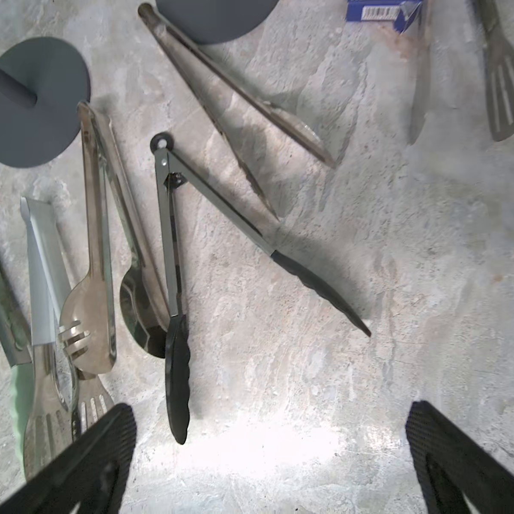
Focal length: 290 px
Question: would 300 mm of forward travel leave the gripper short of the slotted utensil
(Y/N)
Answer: N

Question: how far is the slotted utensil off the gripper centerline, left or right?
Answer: right by 198 mm

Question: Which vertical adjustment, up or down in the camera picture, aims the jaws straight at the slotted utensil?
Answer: up

